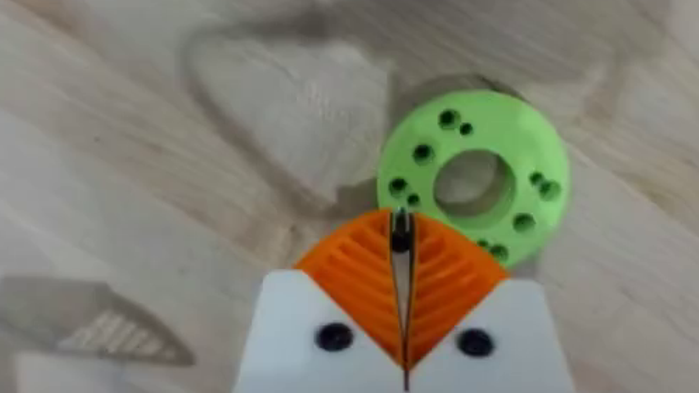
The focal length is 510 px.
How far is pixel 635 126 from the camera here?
0.24 m

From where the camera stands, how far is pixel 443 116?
0.752 ft

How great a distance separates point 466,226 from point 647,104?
105mm

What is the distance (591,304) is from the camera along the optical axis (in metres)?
0.27

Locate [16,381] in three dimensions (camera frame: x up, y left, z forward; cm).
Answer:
(-10.1, 18.1, 29.6)

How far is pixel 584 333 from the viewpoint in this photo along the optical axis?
27.1 centimetres

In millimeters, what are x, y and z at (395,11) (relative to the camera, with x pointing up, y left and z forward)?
(83, -21, 230)

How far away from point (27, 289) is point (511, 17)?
0.28m

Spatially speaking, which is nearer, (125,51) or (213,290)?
(125,51)

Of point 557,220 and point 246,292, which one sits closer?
point 557,220

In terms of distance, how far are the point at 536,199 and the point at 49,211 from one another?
23.6 cm

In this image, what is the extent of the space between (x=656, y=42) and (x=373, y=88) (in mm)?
132

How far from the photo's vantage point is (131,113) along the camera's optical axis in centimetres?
25.0

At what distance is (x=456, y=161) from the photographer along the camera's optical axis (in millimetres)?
247

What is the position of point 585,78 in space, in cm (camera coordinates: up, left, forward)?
(5.6, -11.1, 23.3)

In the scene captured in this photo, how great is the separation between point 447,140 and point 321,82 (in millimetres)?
65

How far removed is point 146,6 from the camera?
23.6 cm

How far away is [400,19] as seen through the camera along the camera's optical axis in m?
0.23

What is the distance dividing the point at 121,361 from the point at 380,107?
0.642 ft

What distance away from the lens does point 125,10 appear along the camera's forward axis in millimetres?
237

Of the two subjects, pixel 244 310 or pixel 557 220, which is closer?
pixel 557 220
